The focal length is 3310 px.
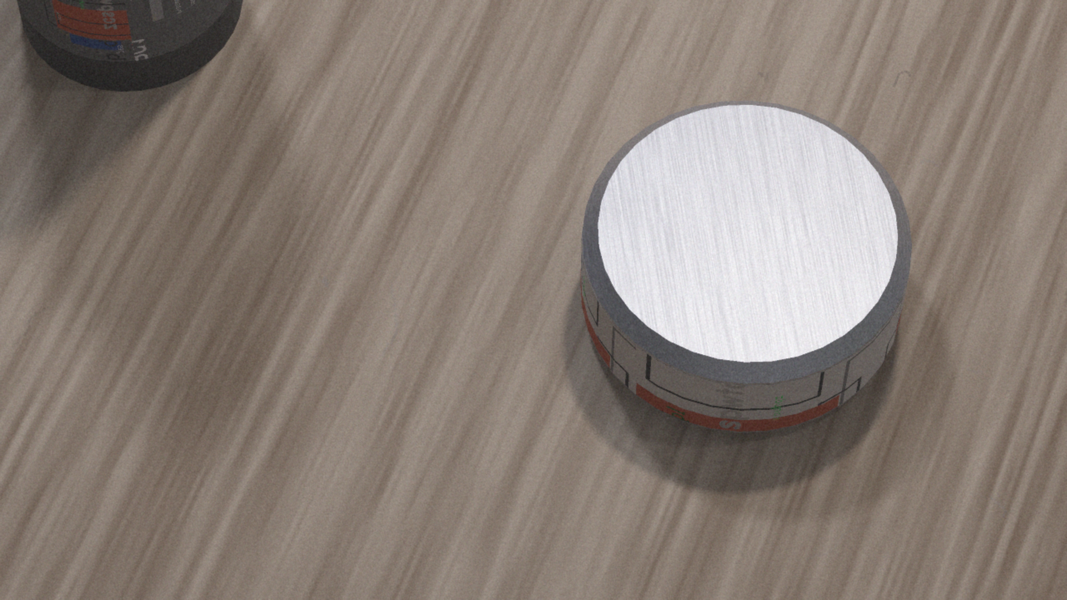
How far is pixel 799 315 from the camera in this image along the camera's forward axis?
83.7 cm

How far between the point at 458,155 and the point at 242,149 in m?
0.059

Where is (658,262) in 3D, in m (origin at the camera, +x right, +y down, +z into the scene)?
(0.032, -0.009, 0.845)

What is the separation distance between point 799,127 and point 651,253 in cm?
5.5

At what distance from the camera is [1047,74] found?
0.916m

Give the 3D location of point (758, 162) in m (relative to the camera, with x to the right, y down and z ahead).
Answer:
(0.058, -0.036, 0.860)

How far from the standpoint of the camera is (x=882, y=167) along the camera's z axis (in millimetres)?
863

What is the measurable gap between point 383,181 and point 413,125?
0.065ft

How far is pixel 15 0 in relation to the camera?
92.8 cm

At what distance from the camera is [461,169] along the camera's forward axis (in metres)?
0.900

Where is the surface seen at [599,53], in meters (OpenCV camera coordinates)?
(0.018, -0.068, 0.919)

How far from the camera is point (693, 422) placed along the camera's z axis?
855 millimetres

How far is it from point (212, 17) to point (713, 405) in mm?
179

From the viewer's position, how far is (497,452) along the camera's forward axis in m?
0.857

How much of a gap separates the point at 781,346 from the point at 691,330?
2.3 centimetres

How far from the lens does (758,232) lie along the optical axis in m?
0.849

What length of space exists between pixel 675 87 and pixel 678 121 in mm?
48

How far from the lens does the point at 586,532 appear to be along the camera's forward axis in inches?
33.30
